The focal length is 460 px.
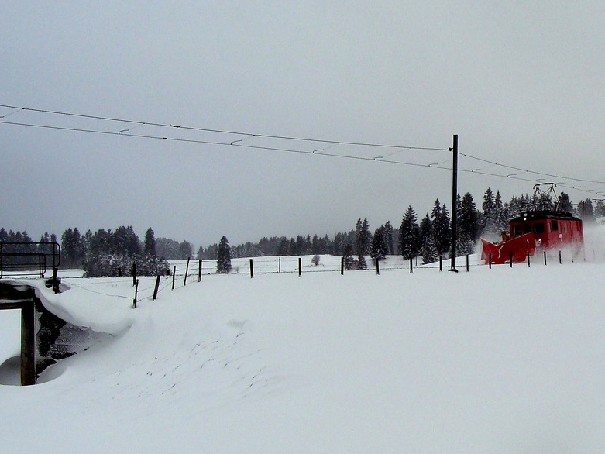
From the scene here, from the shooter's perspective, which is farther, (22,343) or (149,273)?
(149,273)

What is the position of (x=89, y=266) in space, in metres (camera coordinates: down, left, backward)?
(6.73, 36.01, -80.97)

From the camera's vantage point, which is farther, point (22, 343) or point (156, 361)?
point (22, 343)

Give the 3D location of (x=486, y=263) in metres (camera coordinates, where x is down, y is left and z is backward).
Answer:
(2.76, -13.82, -33.56)

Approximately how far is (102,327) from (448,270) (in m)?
16.8

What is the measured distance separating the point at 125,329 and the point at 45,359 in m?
5.00

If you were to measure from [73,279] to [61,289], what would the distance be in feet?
14.7

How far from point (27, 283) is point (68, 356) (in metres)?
3.22

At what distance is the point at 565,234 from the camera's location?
34.4m

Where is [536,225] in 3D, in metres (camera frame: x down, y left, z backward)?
(-0.13, -17.28, -32.77)

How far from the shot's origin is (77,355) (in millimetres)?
17456

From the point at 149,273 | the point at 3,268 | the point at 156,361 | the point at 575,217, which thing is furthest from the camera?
the point at 149,273

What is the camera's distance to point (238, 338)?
495 inches

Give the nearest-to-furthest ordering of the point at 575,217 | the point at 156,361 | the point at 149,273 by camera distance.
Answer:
the point at 156,361, the point at 575,217, the point at 149,273

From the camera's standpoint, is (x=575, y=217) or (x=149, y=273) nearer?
(x=575, y=217)

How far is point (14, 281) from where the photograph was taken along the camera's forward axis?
17.5 metres

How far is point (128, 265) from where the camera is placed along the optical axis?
3075 inches

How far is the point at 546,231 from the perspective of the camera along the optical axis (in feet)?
106

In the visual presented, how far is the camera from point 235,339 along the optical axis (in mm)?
12521

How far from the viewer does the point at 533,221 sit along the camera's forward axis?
33.0 meters

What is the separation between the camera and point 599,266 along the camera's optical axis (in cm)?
2702

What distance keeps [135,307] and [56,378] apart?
3194 millimetres

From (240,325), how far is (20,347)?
37.2 ft
